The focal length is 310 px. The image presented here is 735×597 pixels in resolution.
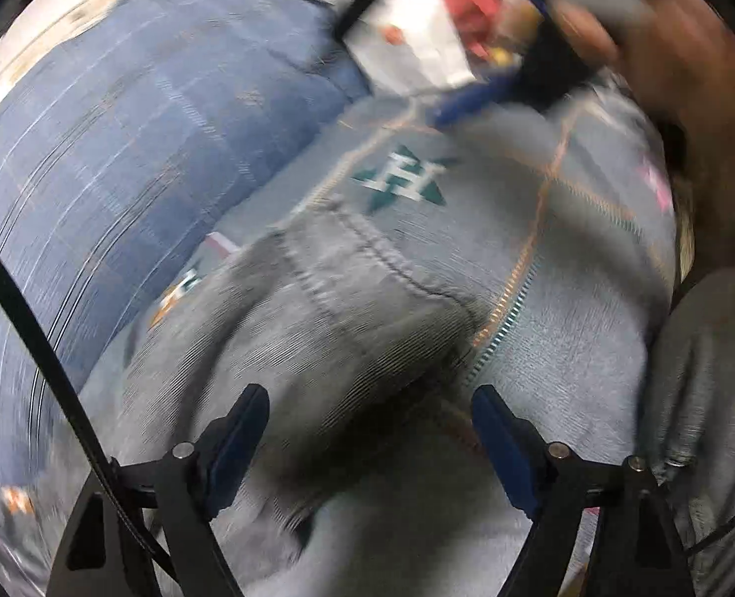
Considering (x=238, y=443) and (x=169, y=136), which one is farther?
(x=169, y=136)

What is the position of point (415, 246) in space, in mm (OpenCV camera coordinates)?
(34, -38, 216)

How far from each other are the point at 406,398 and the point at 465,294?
0.246 ft

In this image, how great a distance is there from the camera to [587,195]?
201 millimetres

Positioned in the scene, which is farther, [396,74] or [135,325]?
[396,74]

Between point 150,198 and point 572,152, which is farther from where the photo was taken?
point 150,198

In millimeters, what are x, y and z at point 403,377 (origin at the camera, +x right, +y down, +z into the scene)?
(19, 40, 153)

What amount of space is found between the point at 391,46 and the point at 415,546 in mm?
564

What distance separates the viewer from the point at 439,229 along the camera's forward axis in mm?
218

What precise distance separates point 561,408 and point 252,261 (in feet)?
0.669

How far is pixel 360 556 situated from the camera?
11.9 centimetres

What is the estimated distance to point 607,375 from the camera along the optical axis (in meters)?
0.132

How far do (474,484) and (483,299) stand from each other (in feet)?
0.361

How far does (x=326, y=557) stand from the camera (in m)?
0.121

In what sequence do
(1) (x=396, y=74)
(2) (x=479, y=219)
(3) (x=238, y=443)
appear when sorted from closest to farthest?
(3) (x=238, y=443) < (2) (x=479, y=219) < (1) (x=396, y=74)

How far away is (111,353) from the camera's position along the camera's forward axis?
28.0cm

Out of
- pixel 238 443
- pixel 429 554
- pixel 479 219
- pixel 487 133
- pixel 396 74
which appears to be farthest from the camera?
pixel 396 74

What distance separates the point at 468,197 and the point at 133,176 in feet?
1.278

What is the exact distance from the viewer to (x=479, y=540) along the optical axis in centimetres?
11.1

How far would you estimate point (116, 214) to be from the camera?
0.279m

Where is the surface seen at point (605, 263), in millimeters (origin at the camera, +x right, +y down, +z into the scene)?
(167, -26, 166)

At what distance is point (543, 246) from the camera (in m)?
0.188
